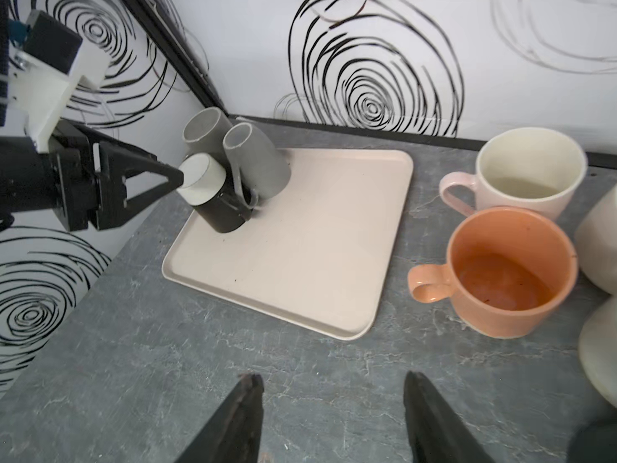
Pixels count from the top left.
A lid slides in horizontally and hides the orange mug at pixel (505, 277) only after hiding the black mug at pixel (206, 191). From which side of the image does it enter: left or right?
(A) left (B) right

A

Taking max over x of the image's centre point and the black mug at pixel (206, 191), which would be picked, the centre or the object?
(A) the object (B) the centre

B

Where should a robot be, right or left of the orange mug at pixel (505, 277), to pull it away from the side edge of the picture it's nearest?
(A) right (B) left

B

